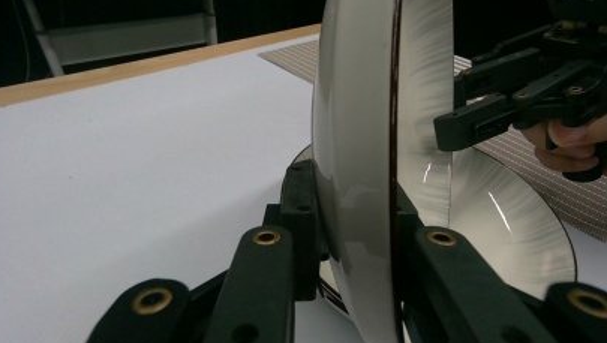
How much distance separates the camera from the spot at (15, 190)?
The spot at (15, 190) has a depth from the camera of 24.2 cm.

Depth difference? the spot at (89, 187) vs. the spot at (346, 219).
Along the optical axis, the spot at (89, 187) lies beyond the spot at (346, 219) by 17.9 cm.

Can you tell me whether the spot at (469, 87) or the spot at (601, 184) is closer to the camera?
Of the spot at (469, 87) and the spot at (601, 184), the shallower in depth is the spot at (469, 87).

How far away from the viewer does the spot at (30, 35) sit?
Along the camera's viewing axis, the spot at (30, 35) is 129.1 cm out.

